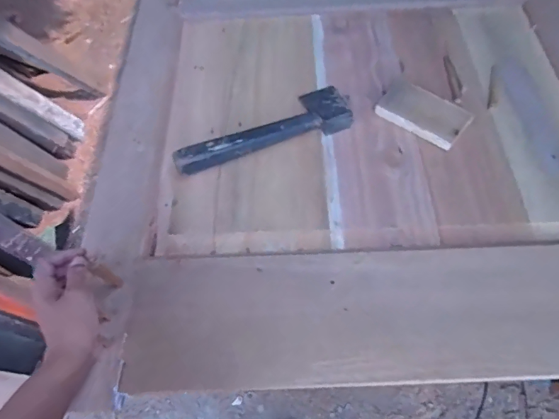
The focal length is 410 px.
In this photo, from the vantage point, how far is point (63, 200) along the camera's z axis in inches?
64.90

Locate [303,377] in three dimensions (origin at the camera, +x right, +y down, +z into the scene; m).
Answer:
(0.033, 0.228, 0.551)

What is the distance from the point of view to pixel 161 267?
0.635 metres

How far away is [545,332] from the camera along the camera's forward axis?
52.7 centimetres

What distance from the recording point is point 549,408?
4.174 ft

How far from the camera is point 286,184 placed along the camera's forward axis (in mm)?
704

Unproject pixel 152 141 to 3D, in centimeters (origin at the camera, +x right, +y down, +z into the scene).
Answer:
(-23.2, -12.4, 75.5)

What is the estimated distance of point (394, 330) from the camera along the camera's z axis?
568mm

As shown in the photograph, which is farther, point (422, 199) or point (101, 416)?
point (101, 416)

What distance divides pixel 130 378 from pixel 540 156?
0.766 m

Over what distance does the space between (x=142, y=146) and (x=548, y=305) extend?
692 millimetres

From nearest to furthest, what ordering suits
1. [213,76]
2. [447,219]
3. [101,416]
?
[447,219]
[213,76]
[101,416]

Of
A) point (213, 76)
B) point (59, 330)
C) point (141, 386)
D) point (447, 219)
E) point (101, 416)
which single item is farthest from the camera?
point (101, 416)

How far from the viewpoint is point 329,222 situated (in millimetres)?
667

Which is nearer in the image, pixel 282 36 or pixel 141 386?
pixel 141 386

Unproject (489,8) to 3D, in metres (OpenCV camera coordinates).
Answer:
(0.479, -0.459, 0.913)

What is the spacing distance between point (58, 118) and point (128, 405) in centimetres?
113.8

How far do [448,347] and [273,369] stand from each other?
0.240m

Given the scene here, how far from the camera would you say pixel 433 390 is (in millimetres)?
1294

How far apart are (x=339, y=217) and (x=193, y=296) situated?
0.262m

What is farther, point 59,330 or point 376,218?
point 376,218

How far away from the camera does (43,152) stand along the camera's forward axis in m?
1.588

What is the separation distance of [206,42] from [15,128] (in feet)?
3.515
